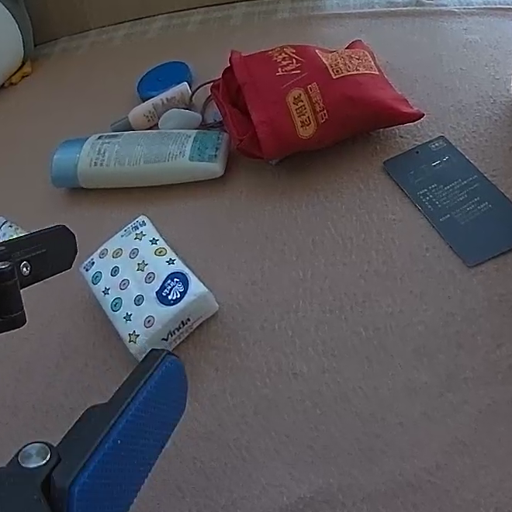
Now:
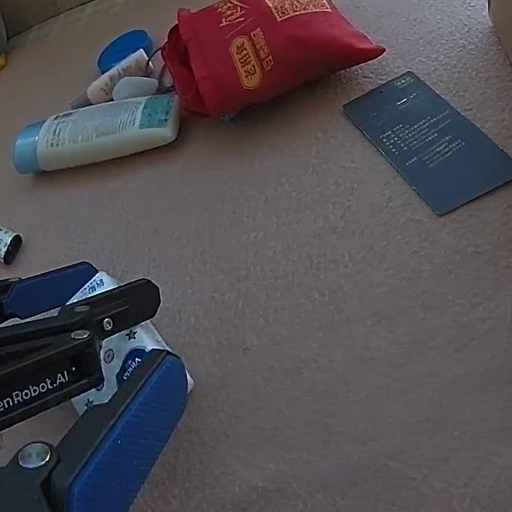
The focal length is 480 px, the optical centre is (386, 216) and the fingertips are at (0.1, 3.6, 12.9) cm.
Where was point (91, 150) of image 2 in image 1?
[137, 174]
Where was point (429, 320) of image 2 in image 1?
[461, 357]
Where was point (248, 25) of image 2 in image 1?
[304, 78]
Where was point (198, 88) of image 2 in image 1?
[256, 132]
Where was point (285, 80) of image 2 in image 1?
[335, 133]
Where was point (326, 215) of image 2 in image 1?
[370, 260]
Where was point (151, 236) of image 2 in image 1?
[201, 264]
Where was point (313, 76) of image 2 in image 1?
[356, 131]
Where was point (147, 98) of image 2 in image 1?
[195, 132]
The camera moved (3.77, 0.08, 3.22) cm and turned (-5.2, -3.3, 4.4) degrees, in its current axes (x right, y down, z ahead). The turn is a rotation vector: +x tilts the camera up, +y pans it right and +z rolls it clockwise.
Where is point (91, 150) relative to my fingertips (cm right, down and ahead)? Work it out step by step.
Match in image 1: (137, 174)
Lens distortion: too large to triangulate
Depth ≈ 26.5 cm
Right of the camera ≈ -19.0 cm
Down from the camera ≈ -4.3 cm
Offset = (right, down, depth) − fingertips = (-19.0, -4.3, 26.5) − (0.1, 3.6, 12.9) = (-19.1, -7.9, 13.6) cm
Between the fingers? no
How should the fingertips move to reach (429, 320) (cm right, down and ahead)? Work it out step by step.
Match in image 1: (461, 357)
Lens distortion: small
Corrected for the turn = (461, 357) rotated by (5.2, 3.3, -4.4) degrees = (497, 305)
Parallax in x = 497 − 429 = 68 px
Pixels from centre = 497 − 386 = 111 px
Depth = (focal length × move right − pixels from centre × move ahead) / parallax = (480 × 3.77 − 111 × 3.22) / 68 = (1809.6 − 357.42) / 68 = 1452.18 / 68 = 21.4 cm
Right of the camera = (x − centre x) × depth / focal length = (429 − 386) × 21.4 / 480 = 1.9 cm
Down from the camera = (y − centre y) × depth / focal length = (320 − 216) × 21.4 / 480 = 4.6 cm
Offset = (right, down, depth) − fingertips = (1.9, 4.6, 21.4) − (0.1, 3.6, 12.9) = (1.8, 1.0, 8.5) cm
Between the fingers? no
